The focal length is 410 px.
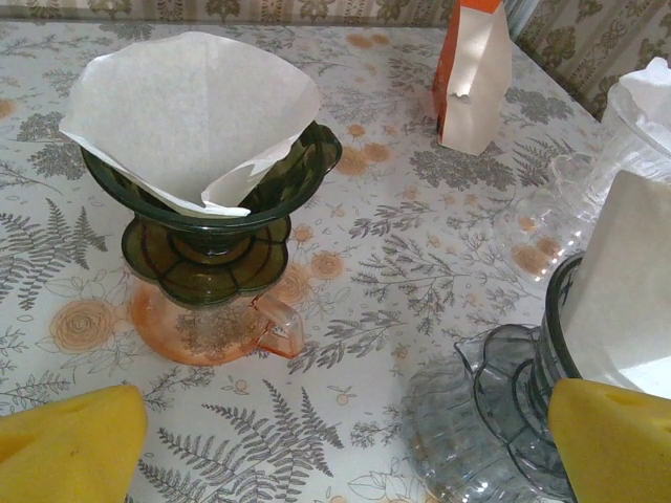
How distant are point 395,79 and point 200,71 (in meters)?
0.430

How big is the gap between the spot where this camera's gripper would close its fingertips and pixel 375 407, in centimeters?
22.4

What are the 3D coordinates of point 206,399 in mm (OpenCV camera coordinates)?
(-90, 100, 274)

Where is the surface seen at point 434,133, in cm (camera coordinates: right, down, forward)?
(12.2, -15.2, 52.1)

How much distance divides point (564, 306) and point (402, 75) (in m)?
0.490

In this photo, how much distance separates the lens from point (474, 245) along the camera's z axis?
42.4cm

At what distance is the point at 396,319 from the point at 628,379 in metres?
0.202

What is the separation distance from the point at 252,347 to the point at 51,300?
0.472ft

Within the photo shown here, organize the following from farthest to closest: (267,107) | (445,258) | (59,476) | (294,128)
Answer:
(445,258), (267,107), (294,128), (59,476)

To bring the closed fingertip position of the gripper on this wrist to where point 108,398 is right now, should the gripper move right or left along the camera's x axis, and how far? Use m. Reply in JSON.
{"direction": "left", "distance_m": 0.048}

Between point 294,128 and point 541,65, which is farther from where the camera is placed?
point 541,65

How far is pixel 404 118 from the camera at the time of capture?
523 mm

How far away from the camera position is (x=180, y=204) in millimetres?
154

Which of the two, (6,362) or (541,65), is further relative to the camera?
(541,65)

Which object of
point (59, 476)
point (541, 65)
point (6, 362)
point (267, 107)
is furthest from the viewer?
point (541, 65)

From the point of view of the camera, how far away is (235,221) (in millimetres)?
163

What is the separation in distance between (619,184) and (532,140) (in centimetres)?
46.7

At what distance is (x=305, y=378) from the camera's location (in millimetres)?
300

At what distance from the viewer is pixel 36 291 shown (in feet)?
0.936

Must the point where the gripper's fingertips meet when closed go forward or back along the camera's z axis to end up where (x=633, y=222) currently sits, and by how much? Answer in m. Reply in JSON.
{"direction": "forward", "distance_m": 0.058}

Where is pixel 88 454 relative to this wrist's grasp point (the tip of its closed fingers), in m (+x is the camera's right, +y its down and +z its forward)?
(-0.048, 0.003, -0.019)

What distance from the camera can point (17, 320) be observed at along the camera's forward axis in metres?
0.272

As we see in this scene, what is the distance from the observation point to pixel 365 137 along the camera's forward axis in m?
0.479

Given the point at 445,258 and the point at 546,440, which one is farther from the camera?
the point at 445,258

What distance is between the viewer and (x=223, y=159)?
0.730 ft

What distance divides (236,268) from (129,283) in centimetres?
12.6

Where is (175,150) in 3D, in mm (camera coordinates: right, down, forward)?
(-84, -52, 208)
